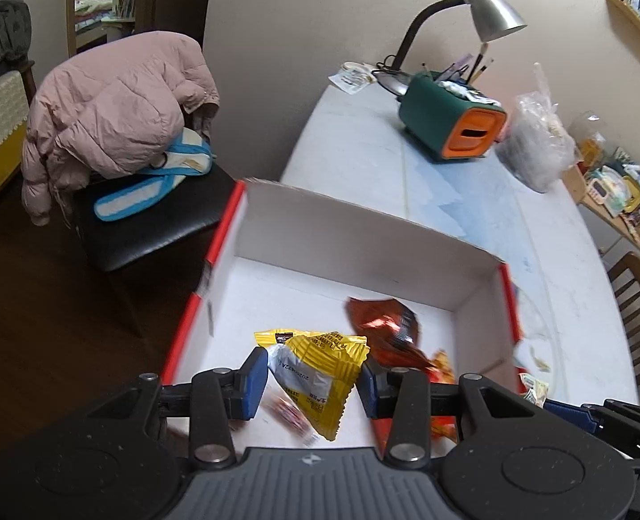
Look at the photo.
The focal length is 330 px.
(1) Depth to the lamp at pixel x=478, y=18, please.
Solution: 55.3 cm
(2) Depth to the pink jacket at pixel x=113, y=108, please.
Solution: 59.2 cm
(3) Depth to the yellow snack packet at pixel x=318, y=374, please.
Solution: 13.5 cm
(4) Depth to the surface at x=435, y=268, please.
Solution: 33.5 cm
